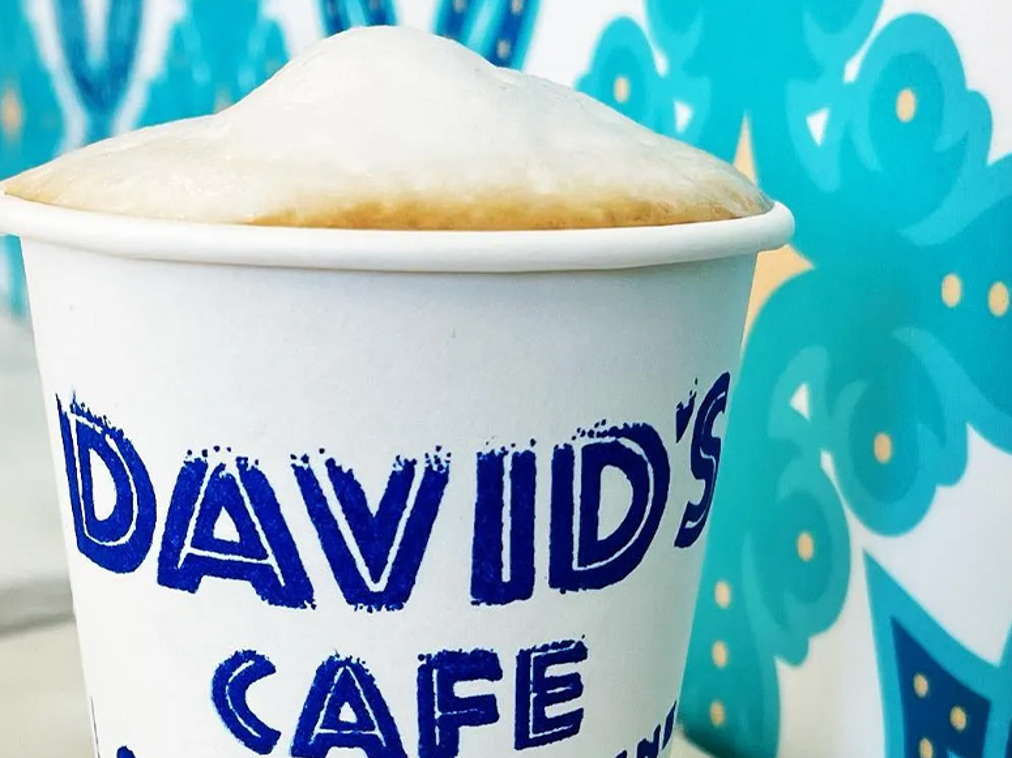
[request] Give the depth of the cup rim relative to the camera. Round it.
[reply] 7 inches
[request] how about the foam dome on drink, is it farther than 10 inches from the camera
(yes/no)
[reply] no
[request] What is the direct line distance between the spot at (312,222) and the spot at (823,345)? Round it.
[reply] 4 inches
[request] ok so the spot at (823,345) and the spot at (541,221), which one is further away from the camera in this shot
[reply] the spot at (823,345)
